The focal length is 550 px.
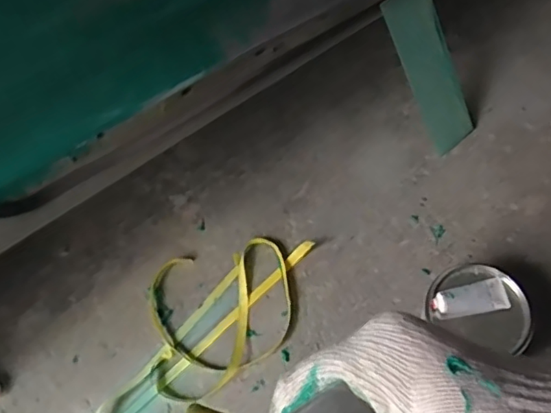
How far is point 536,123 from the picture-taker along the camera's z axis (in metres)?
0.981

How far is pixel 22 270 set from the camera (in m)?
0.956

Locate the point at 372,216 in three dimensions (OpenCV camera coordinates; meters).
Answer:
(0.169, 0.017, 0.934)

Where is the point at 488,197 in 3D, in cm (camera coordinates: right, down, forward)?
(37.6, -1.6, 93.3)

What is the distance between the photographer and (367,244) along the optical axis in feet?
2.937

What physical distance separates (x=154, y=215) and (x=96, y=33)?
1.546ft

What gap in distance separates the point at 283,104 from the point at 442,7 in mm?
427

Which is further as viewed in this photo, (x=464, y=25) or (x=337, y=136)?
(x=464, y=25)

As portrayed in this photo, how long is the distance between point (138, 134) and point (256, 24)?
8.12 inches

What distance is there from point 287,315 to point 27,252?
1.466 feet

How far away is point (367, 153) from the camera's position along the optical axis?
1.020 meters

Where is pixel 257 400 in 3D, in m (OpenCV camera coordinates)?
(-0.023, 0.281, 0.817)

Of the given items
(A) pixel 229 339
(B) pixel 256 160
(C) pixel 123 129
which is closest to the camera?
(C) pixel 123 129

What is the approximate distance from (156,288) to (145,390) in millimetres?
157

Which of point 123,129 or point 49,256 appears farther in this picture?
point 49,256

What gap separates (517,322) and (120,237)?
65.8 centimetres

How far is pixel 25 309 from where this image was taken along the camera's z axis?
92.9cm

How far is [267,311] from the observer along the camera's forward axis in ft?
2.871

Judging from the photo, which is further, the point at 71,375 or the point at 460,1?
the point at 460,1

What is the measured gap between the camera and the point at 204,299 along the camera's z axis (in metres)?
0.899

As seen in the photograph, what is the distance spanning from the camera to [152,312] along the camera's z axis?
894 millimetres

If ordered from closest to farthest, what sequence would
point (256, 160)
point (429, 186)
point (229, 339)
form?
1. point (229, 339)
2. point (429, 186)
3. point (256, 160)

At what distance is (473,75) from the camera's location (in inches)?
39.65
